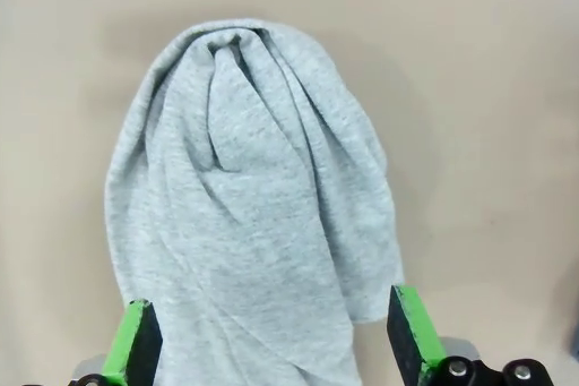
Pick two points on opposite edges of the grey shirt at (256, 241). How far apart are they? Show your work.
Actual span ≈ 13.1 cm
Edge pixels: (112, 259), (395, 224)
Span in pixels = √((395 − 112)² + (259 − 224)²) = 285 px
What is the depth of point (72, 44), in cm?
17.5
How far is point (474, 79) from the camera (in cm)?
21.2
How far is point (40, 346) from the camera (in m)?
0.206
